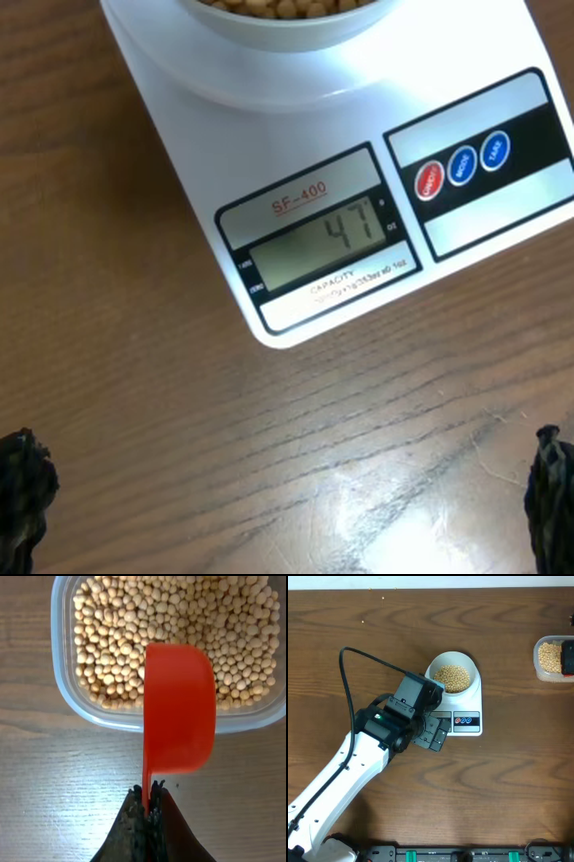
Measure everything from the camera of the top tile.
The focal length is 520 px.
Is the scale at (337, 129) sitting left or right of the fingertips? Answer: right
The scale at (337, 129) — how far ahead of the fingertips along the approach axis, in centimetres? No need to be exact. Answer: roughly 14 cm
